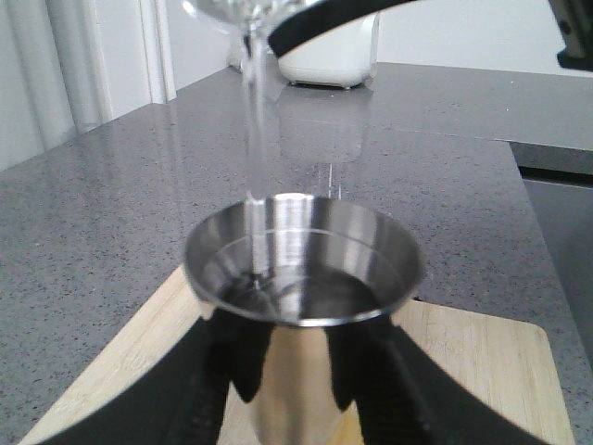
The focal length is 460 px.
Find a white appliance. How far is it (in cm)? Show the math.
Location: (338, 57)
Edges: (291, 81), (377, 42)
Apparent size = √((377 − 291)² + (81 − 42)²) = 94 px
True size ≈ 20.7 cm
Distance = focal length × true size / apparent size = 460 × 20.7 / 94 = 101.3 cm
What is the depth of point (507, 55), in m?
1.235
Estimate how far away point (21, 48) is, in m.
0.573
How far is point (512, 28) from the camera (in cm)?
120.4
